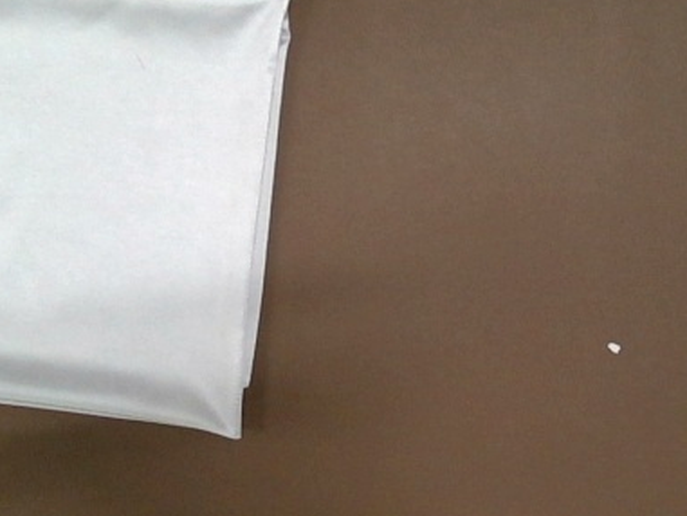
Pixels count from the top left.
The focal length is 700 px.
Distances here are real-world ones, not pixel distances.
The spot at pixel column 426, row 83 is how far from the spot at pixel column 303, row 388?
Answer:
About 26.3 centimeters.
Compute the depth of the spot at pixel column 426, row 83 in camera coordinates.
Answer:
About 55.0 centimeters.
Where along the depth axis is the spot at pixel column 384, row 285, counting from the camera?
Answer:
About 56.4 centimeters.
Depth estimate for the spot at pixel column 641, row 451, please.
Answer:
About 56.5 centimeters.
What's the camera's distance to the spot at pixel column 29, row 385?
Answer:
About 57.8 centimeters.
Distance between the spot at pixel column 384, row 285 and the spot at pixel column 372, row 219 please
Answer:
About 5.5 centimeters.
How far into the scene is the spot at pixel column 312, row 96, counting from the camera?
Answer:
About 55.5 centimeters.
